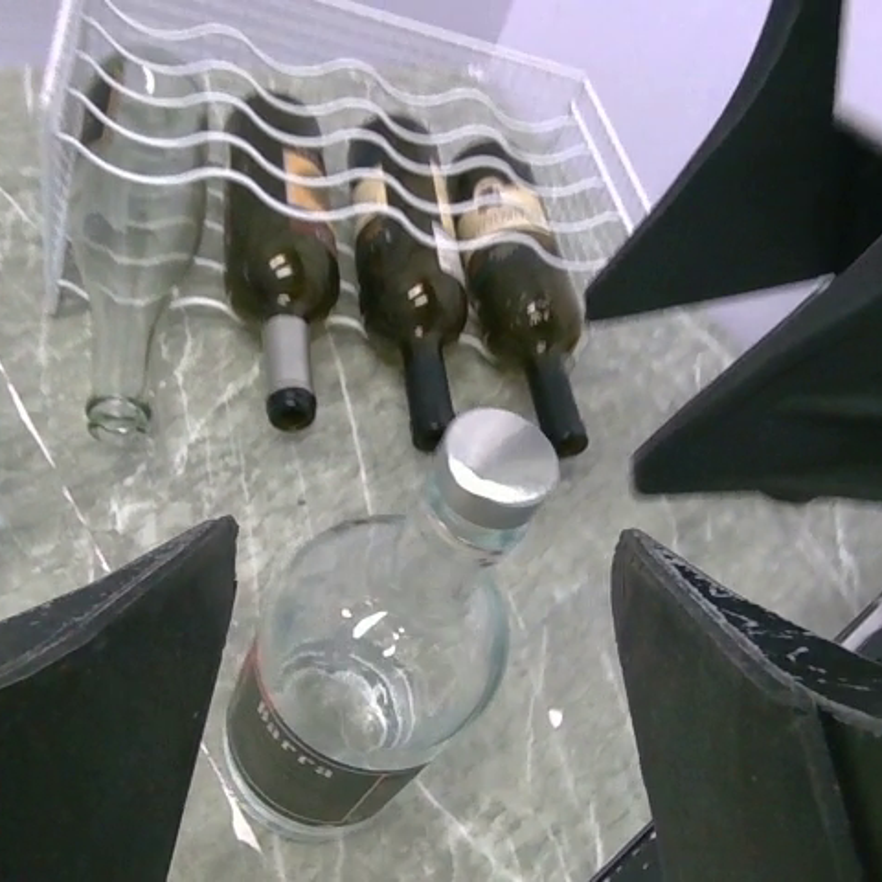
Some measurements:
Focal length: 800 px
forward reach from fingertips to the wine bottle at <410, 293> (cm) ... 32.8
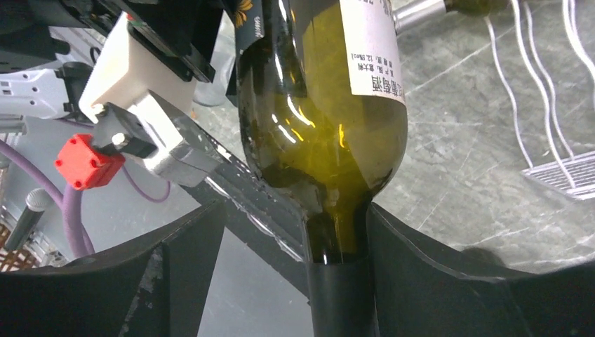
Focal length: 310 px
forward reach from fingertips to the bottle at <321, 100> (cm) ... 1.4
